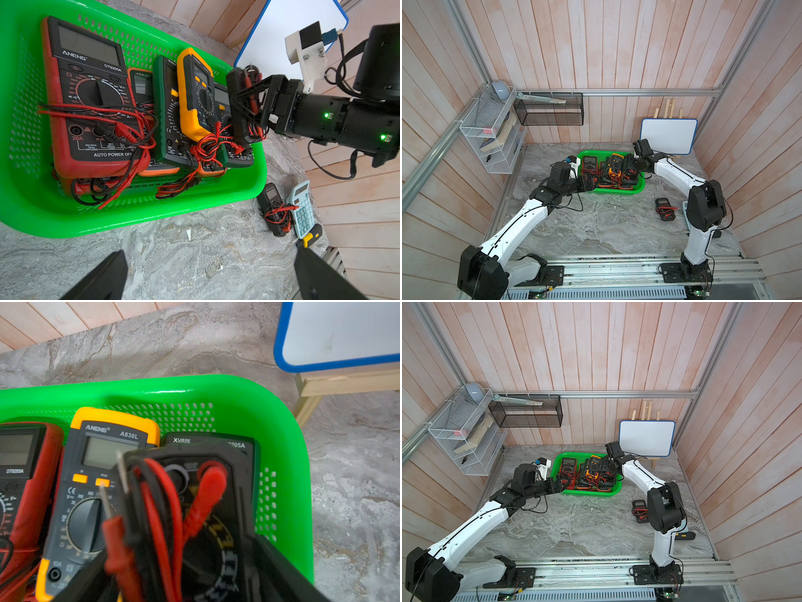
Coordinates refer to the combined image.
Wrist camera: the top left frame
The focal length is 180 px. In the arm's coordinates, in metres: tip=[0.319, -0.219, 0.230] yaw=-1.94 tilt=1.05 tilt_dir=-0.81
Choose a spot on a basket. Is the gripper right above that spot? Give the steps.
Basket: at (27, 212)
Spot straight below the gripper: (117, 248)
Gap right in the image ≈ -0.093 m
Gap up in the image ≈ 0.027 m
Image right, in the arm's axes = (cos(yaw), sin(yaw)) = (cos(-1.94), sin(-1.94)) = (-0.361, -0.933)
Image up, in the arm's axes = (-sin(yaw), cos(yaw)) = (0.933, -0.361)
Move = gap right * image right + gap up * image up = -0.093 * (-0.361, -0.933) + 0.027 * (0.933, -0.361) = (0.059, 0.077) m
Target = tip + move = (0.319, -0.219) + (0.059, 0.077) = (0.378, -0.142) m
Length of the move = sqrt(0.059^2 + 0.077^2) = 0.097 m
Lined up (within 0.02 m)? 0.097 >= 0.02, so no
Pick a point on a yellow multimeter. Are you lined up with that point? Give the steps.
Yellow multimeter: at (194, 101)
Spot straight below the gripper: (117, 248)
Gap right in the image ≈ 0.039 m
Gap up in the image ≈ 0.175 m
Image right, in the arm's axes = (cos(yaw), sin(yaw)) = (cos(-1.94), sin(-1.94)) = (-0.361, -0.933)
Image up, in the arm's axes = (-sin(yaw), cos(yaw)) = (0.933, -0.361)
Move = gap right * image right + gap up * image up = 0.039 * (-0.361, -0.933) + 0.175 * (0.933, -0.361) = (0.149, -0.100) m
Target = tip + move = (0.319, -0.219) + (0.149, -0.100) = (0.468, -0.319) m
Length of the move = sqrt(0.149^2 + (-0.100)^2) = 0.179 m
Lined up (within 0.02 m)? 0.179 >= 0.02, so no
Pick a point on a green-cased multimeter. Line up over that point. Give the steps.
Green-cased multimeter: at (166, 114)
Spot straight below the gripper: (117, 248)
Gap right in the image ≈ 0.012 m
Gap up in the image ≈ 0.163 m
Image right, in the arm's axes = (cos(yaw), sin(yaw)) = (cos(-1.94), sin(-1.94)) = (-0.361, -0.933)
Image up, in the arm's axes = (-sin(yaw), cos(yaw)) = (0.933, -0.361)
Move = gap right * image right + gap up * image up = 0.012 * (-0.361, -0.933) + 0.163 * (0.933, -0.361) = (0.148, -0.070) m
Target = tip + move = (0.319, -0.219) + (0.148, -0.070) = (0.467, -0.289) m
Length of the move = sqrt(0.148^2 + (-0.070)^2) = 0.164 m
Lined up before moving (within 0.02 m)? 0.164 >= 0.02, so no
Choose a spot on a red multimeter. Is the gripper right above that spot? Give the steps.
Red multimeter: at (91, 105)
Spot straight below the gripper: (117, 248)
Gap right in the image ≈ -0.073 m
Gap up in the image ≈ 0.127 m
Image right, in the arm's axes = (cos(yaw), sin(yaw)) = (cos(-1.94), sin(-1.94)) = (-0.361, -0.933)
Image up, in the arm's axes = (-sin(yaw), cos(yaw)) = (0.933, -0.361)
Move = gap right * image right + gap up * image up = -0.073 * (-0.361, -0.933) + 0.127 * (0.933, -0.361) = (0.145, 0.022) m
Target = tip + move = (0.319, -0.219) + (0.145, 0.022) = (0.464, -0.197) m
Length of the move = sqrt(0.145^2 + 0.022^2) = 0.147 m
Lined up (within 0.02 m)? 0.147 >= 0.02, so no
